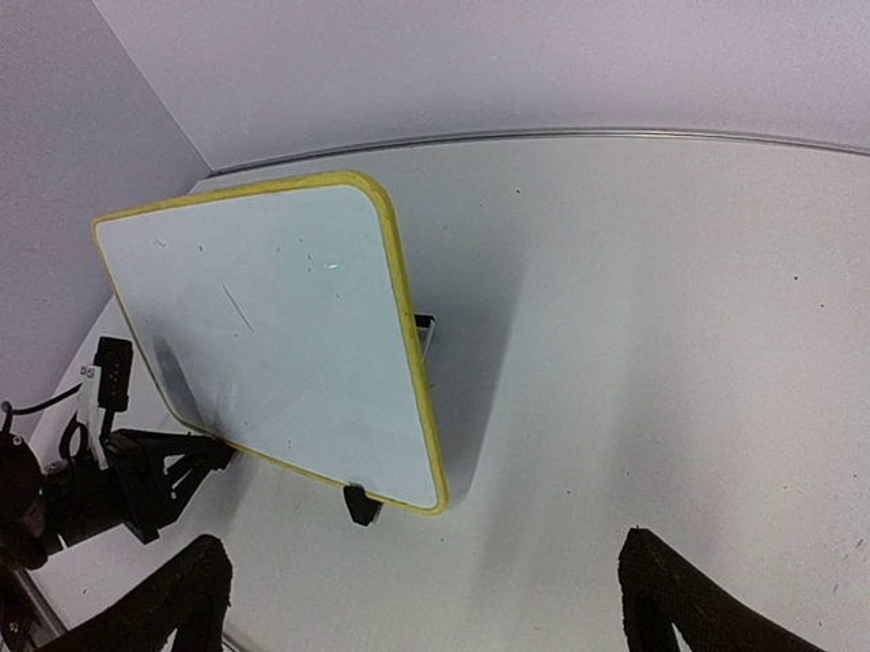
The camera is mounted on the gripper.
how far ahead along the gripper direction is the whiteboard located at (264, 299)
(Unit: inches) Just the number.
6.7
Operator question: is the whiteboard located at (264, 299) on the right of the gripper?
no
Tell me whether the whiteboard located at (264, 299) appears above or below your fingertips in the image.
above
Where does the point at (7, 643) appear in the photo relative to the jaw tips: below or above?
below
